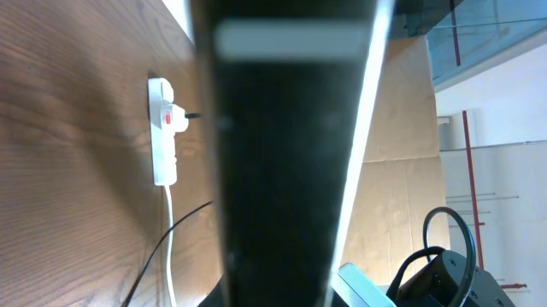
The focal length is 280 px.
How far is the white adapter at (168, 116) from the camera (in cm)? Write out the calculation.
True size ≈ 20.6 cm
Opposite edges: (166, 79), (173, 183)
Size in pixels = sqrt((173 - 166)^2 + (183 - 79)^2) = 104 px
Distance = focal length * true size / size in pixels = 280 * 20.6 / 104 = 55.5 cm
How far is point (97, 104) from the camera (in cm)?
37.2
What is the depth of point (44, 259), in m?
0.273
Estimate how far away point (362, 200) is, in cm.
93.5
